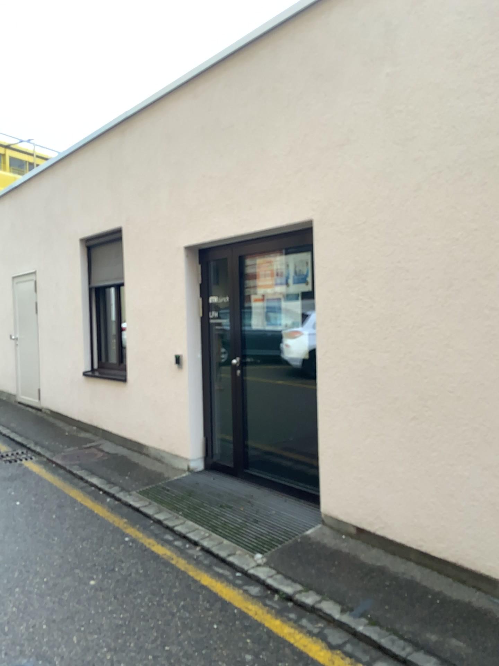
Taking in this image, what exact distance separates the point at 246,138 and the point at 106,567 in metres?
3.31

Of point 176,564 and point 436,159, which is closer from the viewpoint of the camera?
point 436,159

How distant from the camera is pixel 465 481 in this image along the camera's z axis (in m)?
3.06

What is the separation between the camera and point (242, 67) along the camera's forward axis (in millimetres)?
4414

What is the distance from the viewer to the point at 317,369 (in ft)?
12.8

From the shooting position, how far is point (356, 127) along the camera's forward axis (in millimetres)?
3559

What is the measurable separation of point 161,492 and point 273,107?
334cm

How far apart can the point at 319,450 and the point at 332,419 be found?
28 centimetres

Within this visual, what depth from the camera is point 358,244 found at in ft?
11.8

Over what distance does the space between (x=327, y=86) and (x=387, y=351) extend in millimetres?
1853

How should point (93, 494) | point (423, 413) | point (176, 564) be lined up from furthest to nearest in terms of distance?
point (93, 494), point (176, 564), point (423, 413)

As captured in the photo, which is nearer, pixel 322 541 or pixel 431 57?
pixel 431 57

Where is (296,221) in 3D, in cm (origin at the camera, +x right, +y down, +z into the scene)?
(35, -77, 402)

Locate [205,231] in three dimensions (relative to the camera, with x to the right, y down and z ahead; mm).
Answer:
(-386, -843, 4891)

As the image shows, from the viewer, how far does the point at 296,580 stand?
325 cm

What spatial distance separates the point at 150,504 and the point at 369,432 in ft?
6.59

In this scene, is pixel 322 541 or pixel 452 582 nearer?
pixel 452 582

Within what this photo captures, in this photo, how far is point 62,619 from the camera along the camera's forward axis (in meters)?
2.88

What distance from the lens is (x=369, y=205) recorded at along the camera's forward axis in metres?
3.51

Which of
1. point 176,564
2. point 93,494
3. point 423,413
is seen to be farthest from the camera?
point 93,494

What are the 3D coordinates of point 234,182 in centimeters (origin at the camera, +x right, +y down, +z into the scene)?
(-12, -120, 455)

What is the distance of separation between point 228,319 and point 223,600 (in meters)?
2.47

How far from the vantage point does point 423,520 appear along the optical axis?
3.27 meters
